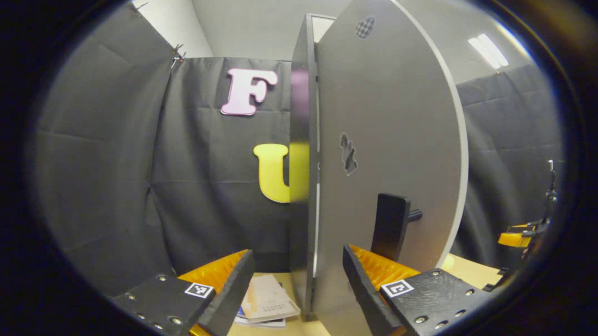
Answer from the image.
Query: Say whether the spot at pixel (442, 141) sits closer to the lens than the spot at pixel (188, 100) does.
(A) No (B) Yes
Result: B
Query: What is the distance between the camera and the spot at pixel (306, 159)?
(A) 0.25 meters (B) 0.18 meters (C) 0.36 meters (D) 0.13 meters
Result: C
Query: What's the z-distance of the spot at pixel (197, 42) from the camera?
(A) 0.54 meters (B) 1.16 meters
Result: B
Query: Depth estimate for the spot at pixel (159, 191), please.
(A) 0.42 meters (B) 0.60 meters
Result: B
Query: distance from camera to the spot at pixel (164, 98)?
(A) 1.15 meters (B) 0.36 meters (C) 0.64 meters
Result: C
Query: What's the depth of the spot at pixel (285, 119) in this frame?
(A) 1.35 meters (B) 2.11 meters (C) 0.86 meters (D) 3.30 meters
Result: C
